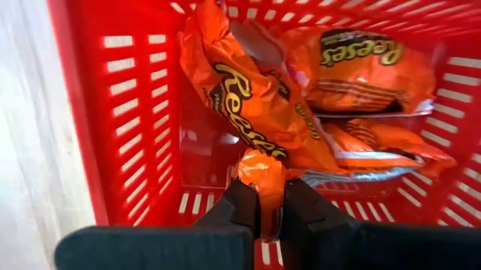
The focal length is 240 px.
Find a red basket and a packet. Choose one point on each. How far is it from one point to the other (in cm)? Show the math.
Red basket: pixel (154, 138), depth: about 10.5 cm
Packet: pixel (251, 94), depth: about 7.9 cm
Difference in the image plane: about 4.3 cm
Depth difference = 10.5 - 7.9 = 2.6 cm
Total distance = sqrt(difference in the image plane^2 + depth difference^2) = sqrt(4.3^2 + 2.6^2) = 5.0 cm
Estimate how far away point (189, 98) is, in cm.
12.0
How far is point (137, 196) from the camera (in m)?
0.098
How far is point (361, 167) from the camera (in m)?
0.098
